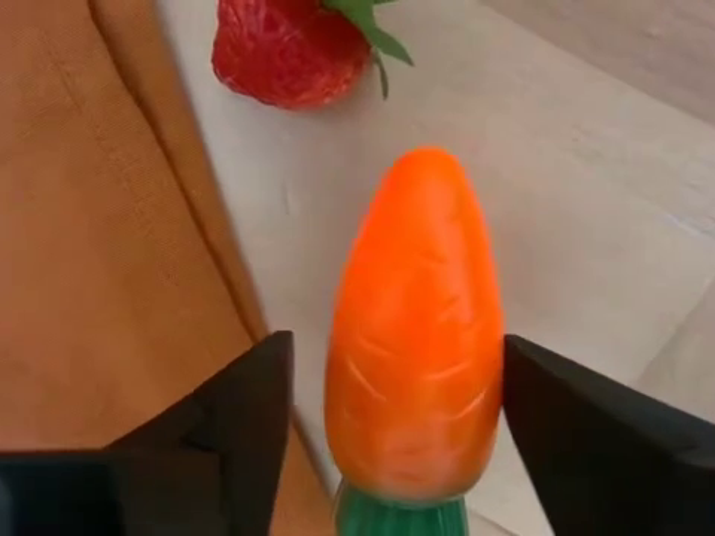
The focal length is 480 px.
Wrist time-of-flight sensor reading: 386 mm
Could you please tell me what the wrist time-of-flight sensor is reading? 386 mm
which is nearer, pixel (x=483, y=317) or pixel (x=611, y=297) Going with pixel (x=483, y=317).
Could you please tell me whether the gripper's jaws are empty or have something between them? The gripper's jaws have an object between them.
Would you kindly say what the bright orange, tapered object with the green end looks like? A toy carrot.
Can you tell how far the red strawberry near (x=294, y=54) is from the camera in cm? It's about 9.3 cm away.
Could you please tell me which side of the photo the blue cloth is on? The cloth on the left side is actually orange-brown, not blue.
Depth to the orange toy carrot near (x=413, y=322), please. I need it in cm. It's roughly 9.0 cm from the lens.
